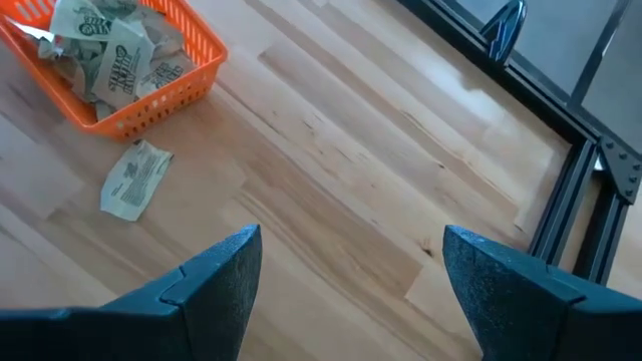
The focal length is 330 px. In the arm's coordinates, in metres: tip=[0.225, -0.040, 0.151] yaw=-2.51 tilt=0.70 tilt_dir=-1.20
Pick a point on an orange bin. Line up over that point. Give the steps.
Orange bin: at (143, 113)
Going straight down, the gripper lands at: (295, 266)
Offset right in the image ≈ -0.119 m
Offset up in the image ≈ 0.102 m
Image right, in the arm's axes = (cos(yaw), sin(yaw)) = (cos(-2.51), sin(-2.51)) = (-0.807, -0.590)
Image up, in the arm's axes = (-sin(yaw), cos(yaw)) = (0.590, -0.807)
Move = offset right × image right + offset up × image up = -0.119 × (-0.807, -0.590) + 0.102 × (0.590, -0.807) = (0.156, -0.012) m
New position = tip + move = (0.225, -0.040) + (0.156, -0.012) = (0.381, -0.052) m
Distance to move = √(0.156² + (-0.012)²) = 0.156 m
Lined up before moving (within 0.02 m)? 0.156 ≥ 0.02, so no
